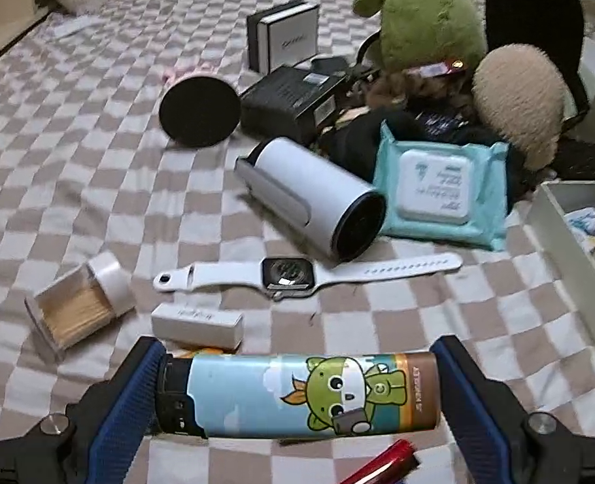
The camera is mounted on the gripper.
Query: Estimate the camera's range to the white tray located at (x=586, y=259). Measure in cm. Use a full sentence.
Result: Seen from the camera, the white tray located at (x=586, y=259) lies at a depth of 29.2 cm.
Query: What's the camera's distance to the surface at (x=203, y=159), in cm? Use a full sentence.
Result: The camera is separated from the surface at (x=203, y=159) by 44.5 cm.
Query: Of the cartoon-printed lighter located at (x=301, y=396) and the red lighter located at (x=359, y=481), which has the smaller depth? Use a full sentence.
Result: Out of the cartoon-printed lighter located at (x=301, y=396) and the red lighter located at (x=359, y=481), closest to the camera is the cartoon-printed lighter.
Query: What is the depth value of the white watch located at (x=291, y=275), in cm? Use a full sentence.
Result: Measured from the camera, the white watch located at (x=291, y=275) is 32.2 cm away.
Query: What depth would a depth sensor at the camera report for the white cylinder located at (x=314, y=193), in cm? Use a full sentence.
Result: The z-distance from the camera to the white cylinder located at (x=314, y=193) is 32.4 cm.
